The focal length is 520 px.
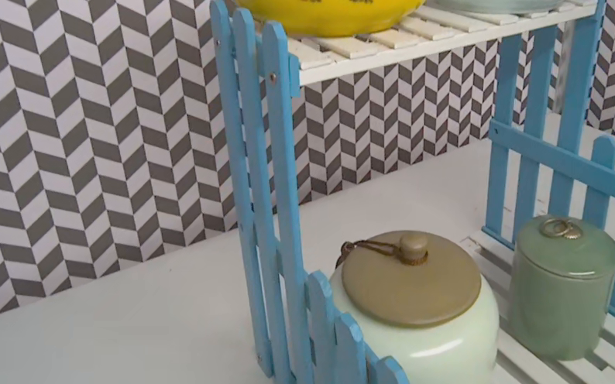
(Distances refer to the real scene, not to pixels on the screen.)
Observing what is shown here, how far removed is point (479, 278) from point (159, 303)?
0.332m

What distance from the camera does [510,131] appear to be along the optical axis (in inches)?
20.10

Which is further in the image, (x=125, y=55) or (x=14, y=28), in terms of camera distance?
(x=125, y=55)

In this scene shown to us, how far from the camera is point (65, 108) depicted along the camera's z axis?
1.750 feet

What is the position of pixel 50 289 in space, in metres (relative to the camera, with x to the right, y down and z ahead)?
(-0.280, 0.097, 0.603)

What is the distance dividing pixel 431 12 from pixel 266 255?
201 millimetres

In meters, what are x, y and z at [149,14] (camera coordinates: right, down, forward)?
(-0.164, -0.175, 0.534)

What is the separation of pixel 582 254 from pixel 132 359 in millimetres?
397

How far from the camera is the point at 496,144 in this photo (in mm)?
538

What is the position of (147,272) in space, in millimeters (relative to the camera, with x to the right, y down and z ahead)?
(-174, 80, 600)

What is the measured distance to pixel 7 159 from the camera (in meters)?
0.529

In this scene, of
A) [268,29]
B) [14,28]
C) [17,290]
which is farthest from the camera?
[17,290]

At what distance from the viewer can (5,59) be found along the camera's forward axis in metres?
0.490

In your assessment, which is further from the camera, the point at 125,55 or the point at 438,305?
the point at 125,55

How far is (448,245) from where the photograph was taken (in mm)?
402

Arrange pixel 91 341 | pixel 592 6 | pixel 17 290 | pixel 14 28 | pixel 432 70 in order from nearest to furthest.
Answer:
pixel 592 6 → pixel 14 28 → pixel 91 341 → pixel 17 290 → pixel 432 70

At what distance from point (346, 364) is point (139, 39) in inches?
15.51

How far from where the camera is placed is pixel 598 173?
0.442m

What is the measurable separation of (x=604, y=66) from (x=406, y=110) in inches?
15.39

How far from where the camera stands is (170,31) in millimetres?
552

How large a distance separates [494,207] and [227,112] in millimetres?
357

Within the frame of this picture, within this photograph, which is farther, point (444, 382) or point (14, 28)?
point (14, 28)

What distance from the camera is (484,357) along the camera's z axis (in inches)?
14.47
